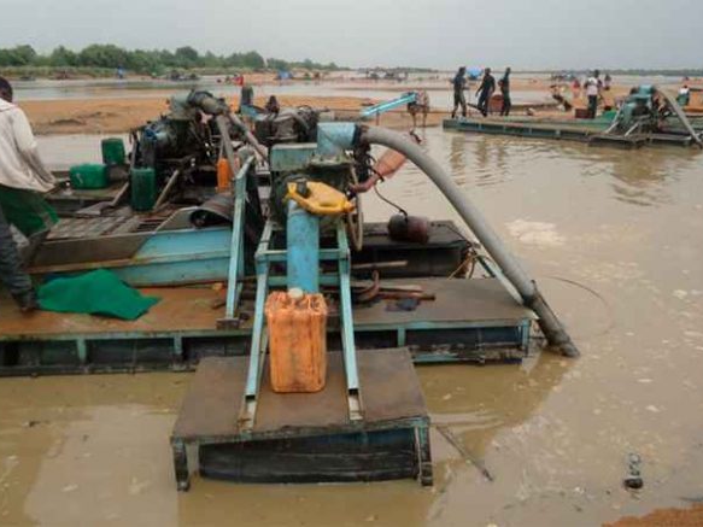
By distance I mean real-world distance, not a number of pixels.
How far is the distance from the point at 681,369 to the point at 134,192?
5013 mm

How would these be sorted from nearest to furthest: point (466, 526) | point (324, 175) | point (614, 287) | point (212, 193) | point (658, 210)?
point (466, 526)
point (324, 175)
point (614, 287)
point (212, 193)
point (658, 210)

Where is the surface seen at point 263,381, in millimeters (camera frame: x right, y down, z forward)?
(-459, 616, 3394)

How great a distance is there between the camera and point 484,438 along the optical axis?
146 inches

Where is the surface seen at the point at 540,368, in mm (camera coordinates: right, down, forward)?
(1299, 720, 4486)

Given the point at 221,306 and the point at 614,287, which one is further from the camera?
the point at 614,287

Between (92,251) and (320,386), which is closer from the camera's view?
(320,386)

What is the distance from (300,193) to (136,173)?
320 centimetres

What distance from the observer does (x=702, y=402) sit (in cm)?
402

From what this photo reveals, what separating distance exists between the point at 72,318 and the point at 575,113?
1907cm

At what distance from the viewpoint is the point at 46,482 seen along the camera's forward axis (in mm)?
3297

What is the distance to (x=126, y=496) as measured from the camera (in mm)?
3184

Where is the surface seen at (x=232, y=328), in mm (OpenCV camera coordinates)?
(-782, 426, 4258)

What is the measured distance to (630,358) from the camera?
4.60 m

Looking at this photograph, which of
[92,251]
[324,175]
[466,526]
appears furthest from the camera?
[92,251]

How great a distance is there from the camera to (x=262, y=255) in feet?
12.9

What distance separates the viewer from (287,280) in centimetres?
386

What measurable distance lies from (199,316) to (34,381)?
1151 mm

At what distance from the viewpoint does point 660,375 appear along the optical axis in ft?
14.3

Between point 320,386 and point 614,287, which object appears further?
point 614,287

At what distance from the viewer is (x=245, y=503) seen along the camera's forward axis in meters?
3.12

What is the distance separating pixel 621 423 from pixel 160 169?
528 centimetres

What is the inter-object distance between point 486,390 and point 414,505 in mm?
1295
